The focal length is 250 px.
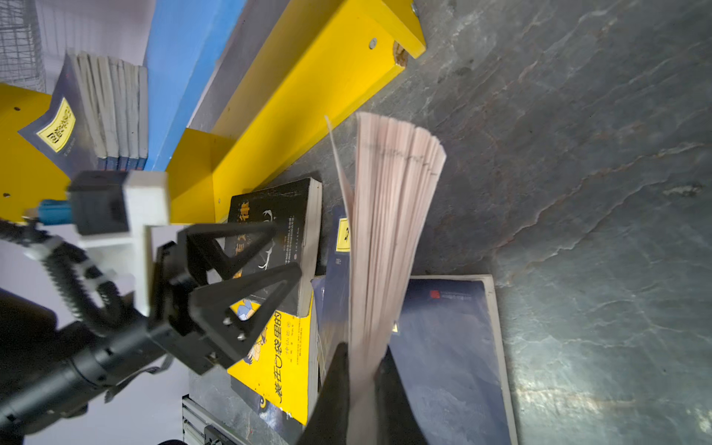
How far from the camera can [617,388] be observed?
0.428 ft

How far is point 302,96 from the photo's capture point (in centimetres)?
32.0

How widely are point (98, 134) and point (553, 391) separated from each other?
1.552 feet

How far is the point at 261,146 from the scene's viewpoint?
392 millimetres

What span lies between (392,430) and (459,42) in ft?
0.76

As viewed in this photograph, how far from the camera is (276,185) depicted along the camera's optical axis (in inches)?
14.85

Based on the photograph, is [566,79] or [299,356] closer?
[566,79]

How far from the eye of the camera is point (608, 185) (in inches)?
5.33

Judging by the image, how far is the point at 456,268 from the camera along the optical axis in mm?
189

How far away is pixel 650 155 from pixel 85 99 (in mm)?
494

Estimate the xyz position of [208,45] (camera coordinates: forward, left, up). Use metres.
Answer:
(0.170, 0.103, 0.108)

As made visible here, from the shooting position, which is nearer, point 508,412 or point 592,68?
point 592,68

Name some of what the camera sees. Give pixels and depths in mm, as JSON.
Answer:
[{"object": "flat navy book", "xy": [447, 347], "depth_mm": 192}]

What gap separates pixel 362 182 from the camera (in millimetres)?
77

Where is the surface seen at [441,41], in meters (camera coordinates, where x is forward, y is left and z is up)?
(0.204, -0.067, 0.132)

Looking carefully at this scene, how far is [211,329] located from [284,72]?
31.6 cm

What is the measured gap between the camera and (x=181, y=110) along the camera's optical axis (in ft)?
0.72

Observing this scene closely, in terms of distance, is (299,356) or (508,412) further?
(299,356)
